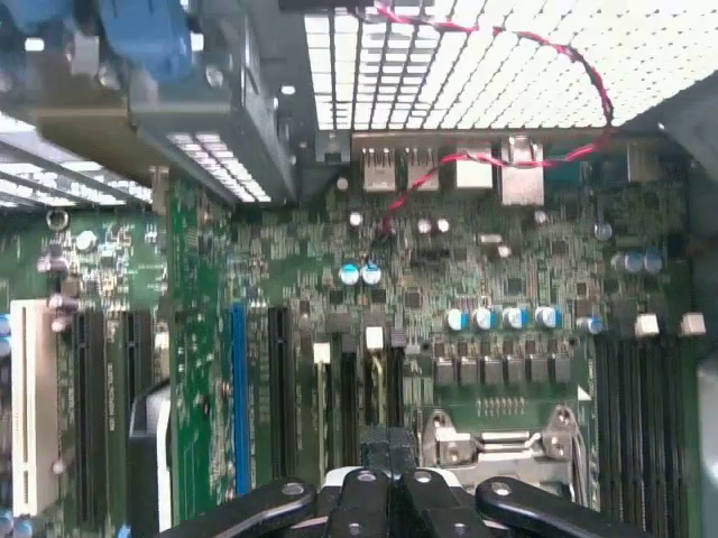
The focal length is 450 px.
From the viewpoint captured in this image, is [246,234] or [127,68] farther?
[246,234]

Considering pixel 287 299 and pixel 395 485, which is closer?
pixel 395 485

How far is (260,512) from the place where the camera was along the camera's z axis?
0.091m

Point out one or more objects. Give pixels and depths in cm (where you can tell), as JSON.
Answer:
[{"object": "red-black wire", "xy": [553, 46]}, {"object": "processor socket", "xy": [494, 443], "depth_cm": 19.3}]

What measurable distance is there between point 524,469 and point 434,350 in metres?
0.064

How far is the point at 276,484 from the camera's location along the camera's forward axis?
0.335ft

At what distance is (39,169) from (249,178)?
0.062m

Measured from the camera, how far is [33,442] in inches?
6.92

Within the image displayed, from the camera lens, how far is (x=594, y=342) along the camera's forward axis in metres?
0.198

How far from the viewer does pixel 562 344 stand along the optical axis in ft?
0.650

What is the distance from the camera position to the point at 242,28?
83 millimetres

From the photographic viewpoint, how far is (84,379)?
7.23 inches

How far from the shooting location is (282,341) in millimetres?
187

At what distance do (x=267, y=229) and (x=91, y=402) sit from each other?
0.104 meters

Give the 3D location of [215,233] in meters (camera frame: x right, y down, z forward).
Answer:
(-0.052, -0.015, 0.163)

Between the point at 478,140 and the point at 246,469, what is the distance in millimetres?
164

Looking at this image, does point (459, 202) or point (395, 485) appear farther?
point (459, 202)

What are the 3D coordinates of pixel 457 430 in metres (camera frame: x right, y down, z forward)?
(0.044, 0.069, 0.196)
